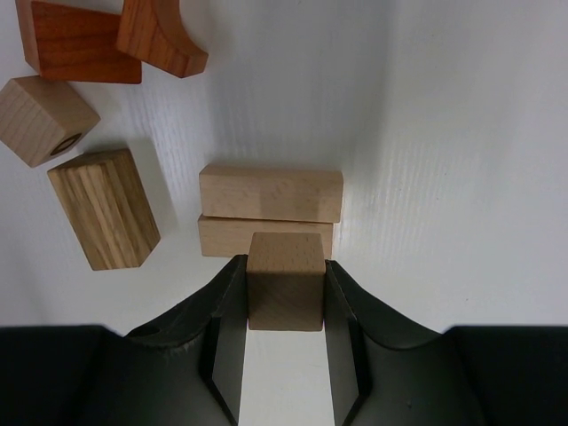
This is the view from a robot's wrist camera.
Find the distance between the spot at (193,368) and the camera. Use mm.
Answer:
61 millimeters
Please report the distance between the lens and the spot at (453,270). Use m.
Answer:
0.212 meters
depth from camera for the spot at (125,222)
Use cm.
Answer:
18.1 centimeters
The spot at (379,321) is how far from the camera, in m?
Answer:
0.081 meters
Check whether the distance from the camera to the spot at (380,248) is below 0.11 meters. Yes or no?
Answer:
no
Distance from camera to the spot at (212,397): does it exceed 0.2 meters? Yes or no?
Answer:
no
